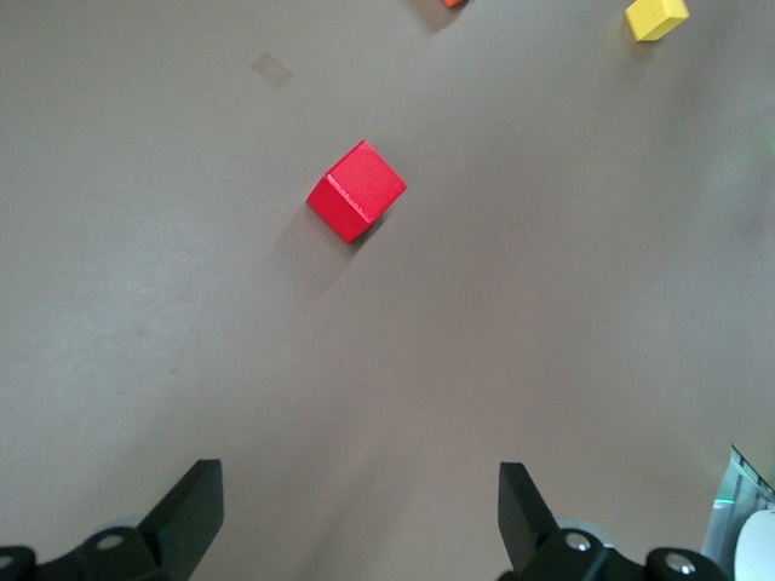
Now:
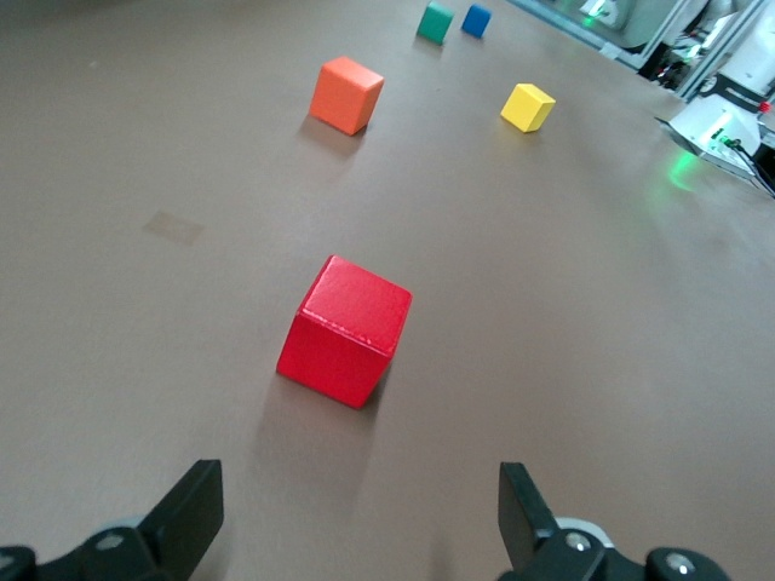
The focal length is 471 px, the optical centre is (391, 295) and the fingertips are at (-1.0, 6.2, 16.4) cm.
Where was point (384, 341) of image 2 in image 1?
[370, 213]
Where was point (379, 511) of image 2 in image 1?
[334, 303]
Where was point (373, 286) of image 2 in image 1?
[380, 173]
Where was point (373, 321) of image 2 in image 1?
[369, 197]
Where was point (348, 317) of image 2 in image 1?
[354, 189]
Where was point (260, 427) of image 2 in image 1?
[285, 232]
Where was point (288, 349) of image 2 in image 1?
[315, 193]
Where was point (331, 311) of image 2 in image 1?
[345, 182]
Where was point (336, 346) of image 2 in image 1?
[341, 204]
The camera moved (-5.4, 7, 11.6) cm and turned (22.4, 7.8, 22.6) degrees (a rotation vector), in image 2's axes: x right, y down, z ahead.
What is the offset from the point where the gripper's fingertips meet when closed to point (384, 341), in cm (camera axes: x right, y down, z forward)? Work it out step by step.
In image 1: (370, 213)
Lens distortion: small
Without the rotation = (370, 213) rotated by (-22.4, -7.8, -22.6) degrees = (311, 423)
Disparity in y = 423 - 341 = 82 px
Pixels from centre = 423 - 295 = 128 px
Depth = (focal length × move down - pixels from centre × move ahead) / disparity = (471 × 7 - 128 × 11.6) / 82 = (3297 - 1484.8) / 82 = 1812.2 / 82 = 22.1 cm
Right of the camera = (x - centre x) × depth / focal length = (384 - 391) × 22.1 / 471 = -0.3 cm
Down from the camera = (y - centre y) × depth / focal length = (341 - 295) × 22.1 / 471 = 2.2 cm
Offset = (right, down, depth) - fingertips = (-0.3, 2.2, 22.1) - (-1.0, 6.2, 16.4) = (0.7, -4.0, 5.7) cm
Between the fingers? no
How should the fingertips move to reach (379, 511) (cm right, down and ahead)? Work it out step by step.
In image 1: (334, 303)
Lens distortion: small
Without the rotation = (334, 303) rotated by (-22.4, -7.8, -22.6) degrees = (307, 536)
Disparity in x = 307 - 379 = -72 px
Pixels from centre = 307 - 391 = -84 px
Depth = (focal length × move right - pixels from centre × move ahead) / disparity = (471 × (-5.4) - (-84) × 11.6) / (-72) = (-2543.4 - (-974.4)) / (-72) = -1569 / (-72) = 21.8 cm
Right of the camera = (x - centre x) × depth / focal length = (379 - 391) × 21.8 / 471 = -0.6 cm
Down from the camera = (y - centre y) × depth / focal length = (511 - 295) × 21.8 / 471 = 10.0 cm
Offset = (right, down, depth) - fingertips = (-0.6, 10.0, 21.8) - (-1.0, 6.2, 16.4) = (0.4, 3.8, 5.4) cm
Between the fingers? no
